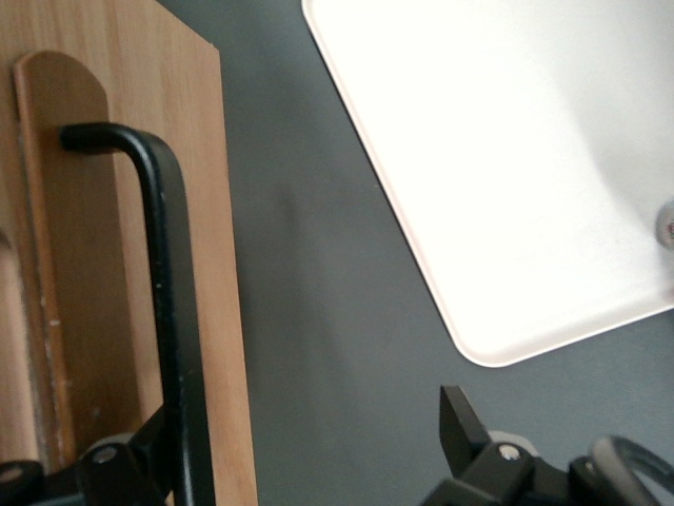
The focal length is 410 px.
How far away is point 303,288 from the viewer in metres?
0.40

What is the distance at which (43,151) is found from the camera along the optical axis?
116mm

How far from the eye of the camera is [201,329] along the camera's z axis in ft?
0.64

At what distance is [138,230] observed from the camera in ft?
0.52

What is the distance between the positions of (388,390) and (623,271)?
0.23 metres

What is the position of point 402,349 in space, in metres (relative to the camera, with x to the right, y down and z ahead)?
(0.058, 0.091, 0.386)

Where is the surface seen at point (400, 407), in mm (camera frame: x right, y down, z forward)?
(57, 150, 394)

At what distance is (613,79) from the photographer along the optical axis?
322 mm

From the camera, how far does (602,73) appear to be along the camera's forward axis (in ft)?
1.06

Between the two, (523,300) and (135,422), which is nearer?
(135,422)

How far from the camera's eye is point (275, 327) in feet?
1.35

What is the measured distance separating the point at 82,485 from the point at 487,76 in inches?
14.56

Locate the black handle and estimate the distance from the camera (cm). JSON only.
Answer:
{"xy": [170, 316], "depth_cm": 11.3}

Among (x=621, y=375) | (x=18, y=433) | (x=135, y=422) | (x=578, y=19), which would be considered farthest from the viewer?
(x=621, y=375)

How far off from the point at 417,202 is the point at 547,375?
0.634ft

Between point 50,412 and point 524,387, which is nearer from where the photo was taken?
point 50,412

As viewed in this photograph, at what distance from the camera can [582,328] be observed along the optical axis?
1.143 feet

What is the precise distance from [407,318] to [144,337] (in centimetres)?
26.7
